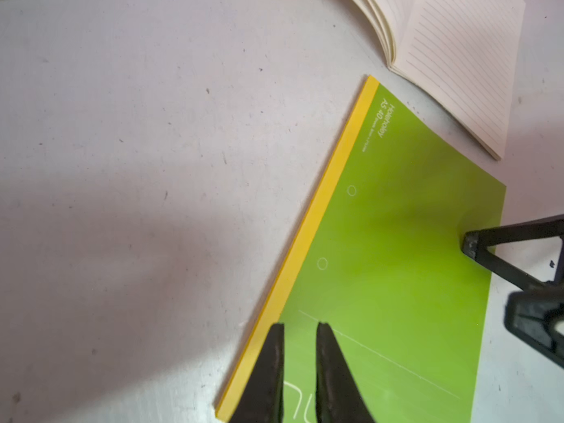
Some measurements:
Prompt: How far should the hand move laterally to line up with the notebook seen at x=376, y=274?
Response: Right: 2.0 inches.

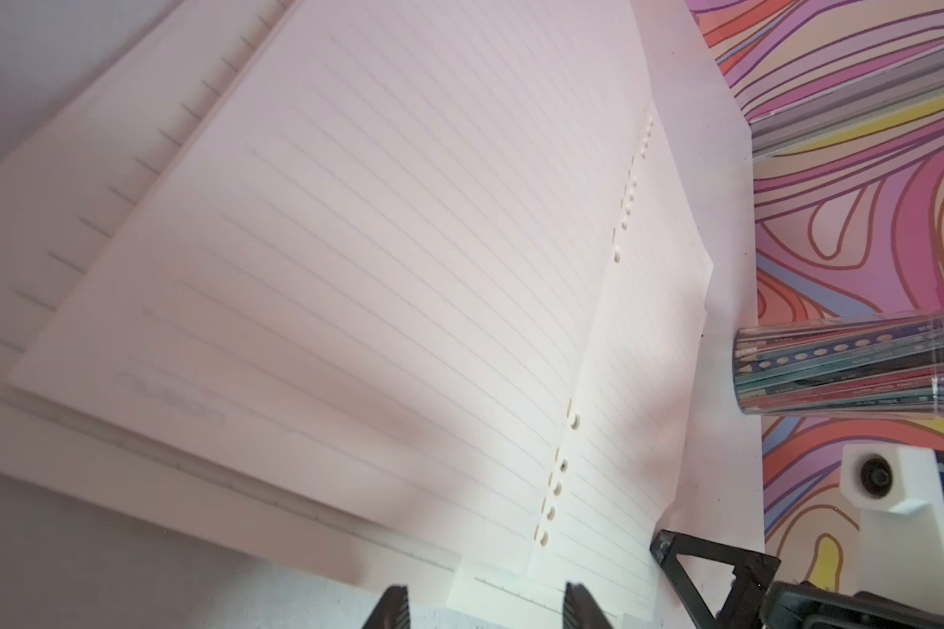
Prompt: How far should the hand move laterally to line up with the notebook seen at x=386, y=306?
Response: Left: 1.1 inches.

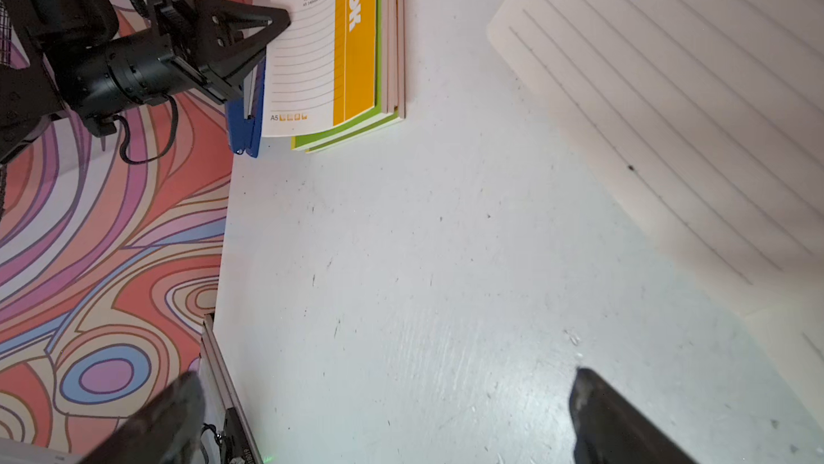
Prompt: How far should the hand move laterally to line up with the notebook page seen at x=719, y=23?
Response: Right: 4.6 inches.

